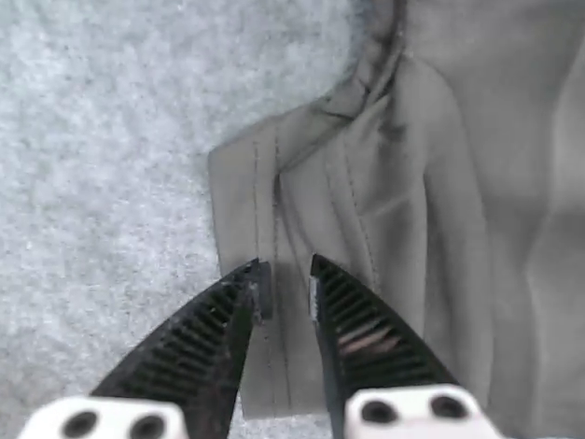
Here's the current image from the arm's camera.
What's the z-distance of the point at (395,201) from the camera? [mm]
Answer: 116 millimeters
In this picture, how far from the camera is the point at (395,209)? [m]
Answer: 0.117 meters
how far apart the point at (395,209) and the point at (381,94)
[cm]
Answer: 3.1 centimeters
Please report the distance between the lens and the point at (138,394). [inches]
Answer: 3.2 inches
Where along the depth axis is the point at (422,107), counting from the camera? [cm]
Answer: 10.7 centimeters
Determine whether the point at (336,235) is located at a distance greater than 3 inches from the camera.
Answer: Yes
